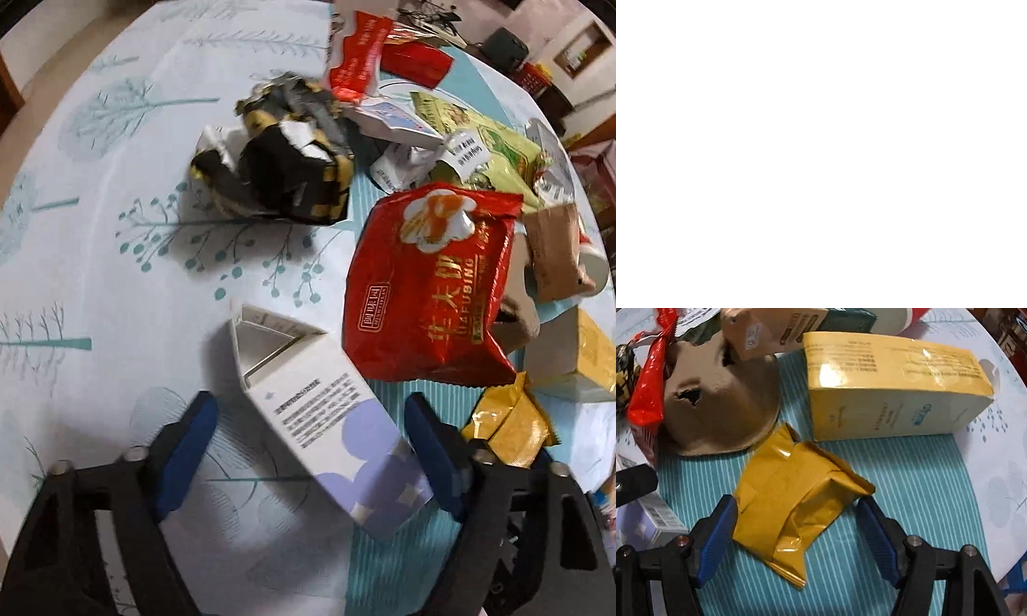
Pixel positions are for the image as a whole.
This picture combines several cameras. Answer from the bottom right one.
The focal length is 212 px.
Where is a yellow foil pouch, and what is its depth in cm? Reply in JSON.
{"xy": [796, 501], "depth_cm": 10.1}
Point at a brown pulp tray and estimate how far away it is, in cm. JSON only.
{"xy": [719, 398], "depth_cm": 11.6}
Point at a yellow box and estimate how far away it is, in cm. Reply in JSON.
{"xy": [896, 391], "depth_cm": 9.3}
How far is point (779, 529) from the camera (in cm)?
10.0
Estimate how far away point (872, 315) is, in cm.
13.2
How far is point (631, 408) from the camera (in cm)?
9.3
